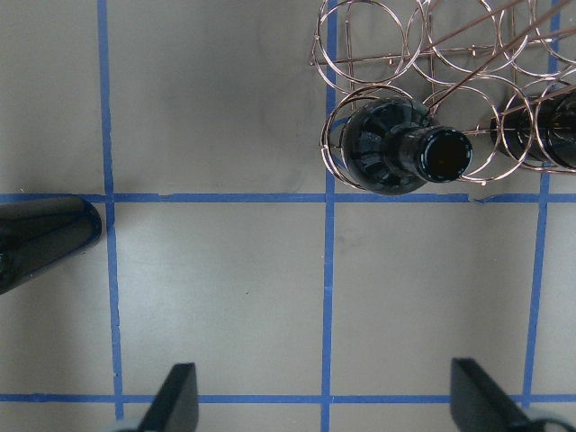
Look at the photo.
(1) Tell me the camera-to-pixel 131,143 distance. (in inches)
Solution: 17.9
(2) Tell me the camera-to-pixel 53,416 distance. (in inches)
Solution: 19.5
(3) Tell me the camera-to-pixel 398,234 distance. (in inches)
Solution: 18.4
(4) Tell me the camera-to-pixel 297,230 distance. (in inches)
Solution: 18.4
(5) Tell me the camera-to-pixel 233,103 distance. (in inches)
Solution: 17.7
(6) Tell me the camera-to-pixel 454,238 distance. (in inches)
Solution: 18.5
